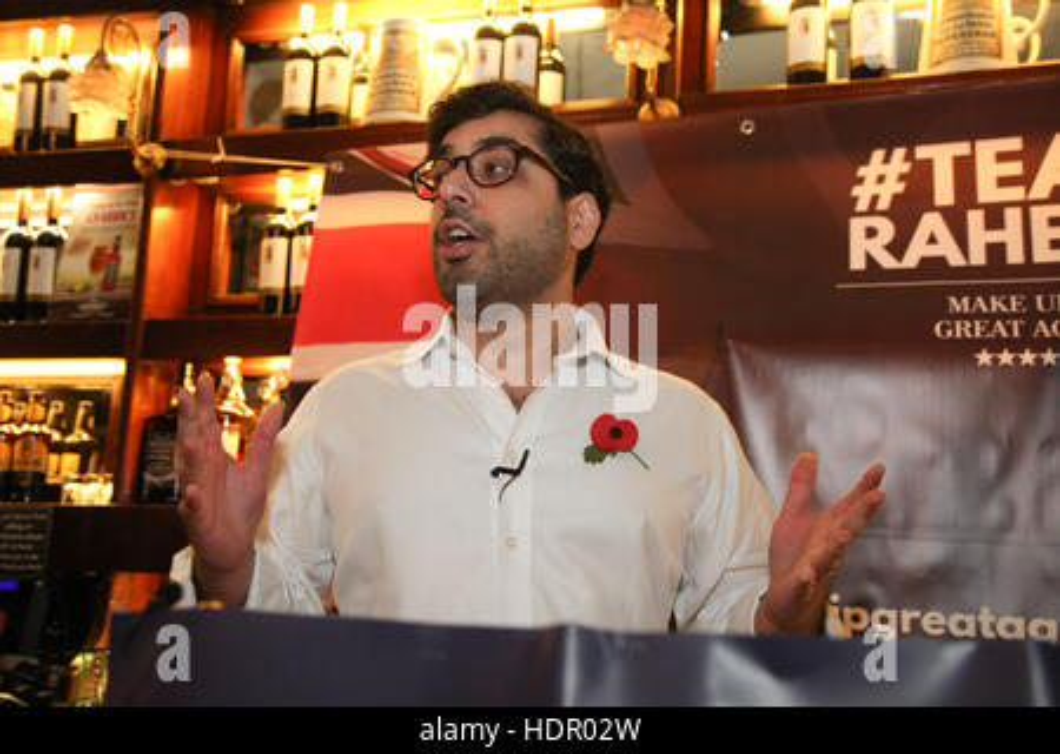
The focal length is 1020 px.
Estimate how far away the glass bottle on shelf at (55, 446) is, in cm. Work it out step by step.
Opposite edges: (57, 399), (55, 484)
Physical span ~ 26.9 cm
Apparent span = sqrt((57 - 55)**2 + (484 - 399)**2) = 85 px
Distance from the camera = focal length * physical span / apparent span = 1020 * 26.9 / 85 = 322.8 cm
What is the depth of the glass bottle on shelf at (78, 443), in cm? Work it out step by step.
Opposite edges: (84, 400), (75, 477)
Physical span ~ 24.9 cm
Apparent span = sqrt((84 - 75)**2 + (477 - 400)**2) = 78 px
Distance from the camera = focal length * physical span / apparent span = 1020 * 24.9 / 78 = 325.6 cm
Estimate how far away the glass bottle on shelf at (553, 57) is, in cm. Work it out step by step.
Opposite edges: (554, 19), (551, 106)
Physical span ~ 24.2 cm
Apparent span = sqrt((554 - 551)**2 + (106 - 19)**2) = 87 px
Distance from the camera = focal length * physical span / apparent span = 1020 * 24.2 / 87 = 283.7 cm
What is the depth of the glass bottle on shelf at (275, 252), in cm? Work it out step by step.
Opposite edges: (278, 174), (276, 315)
Physical span ~ 40.4 cm
Apparent span = sqrt((278 - 276)**2 + (315 - 174)**2) = 141 px
Distance from the camera = focal length * physical span / apparent span = 1020 * 40.4 / 141 = 292.3 cm
